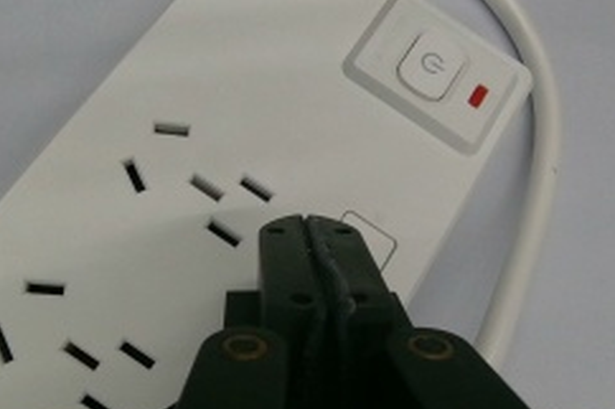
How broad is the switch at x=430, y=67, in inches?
0.5 in.

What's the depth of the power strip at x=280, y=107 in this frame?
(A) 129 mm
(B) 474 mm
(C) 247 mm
A

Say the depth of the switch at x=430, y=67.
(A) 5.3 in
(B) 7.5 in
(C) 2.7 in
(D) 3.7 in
A

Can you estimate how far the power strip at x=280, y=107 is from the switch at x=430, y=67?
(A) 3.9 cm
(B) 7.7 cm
A

